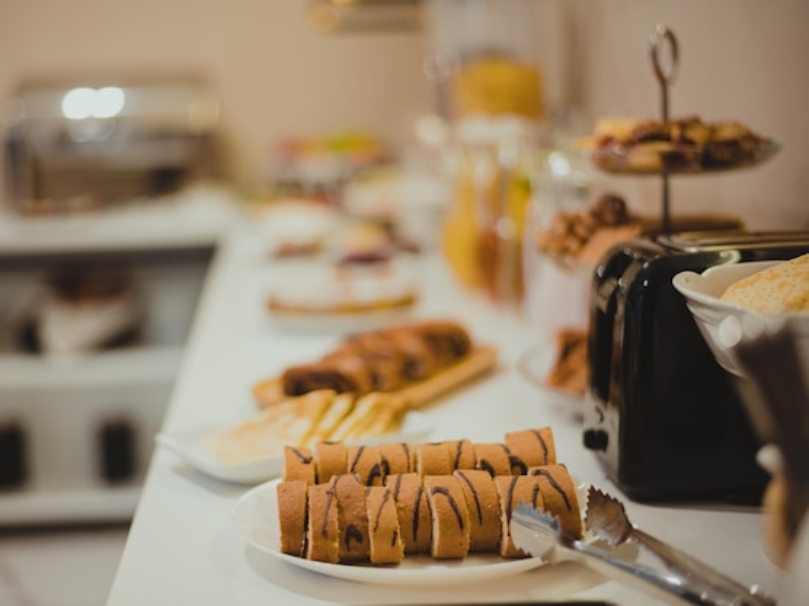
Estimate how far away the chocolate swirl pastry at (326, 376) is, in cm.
136.2
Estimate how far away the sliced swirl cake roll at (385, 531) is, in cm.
84.6
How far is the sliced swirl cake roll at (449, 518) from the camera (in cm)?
85.5
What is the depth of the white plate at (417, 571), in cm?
83.5
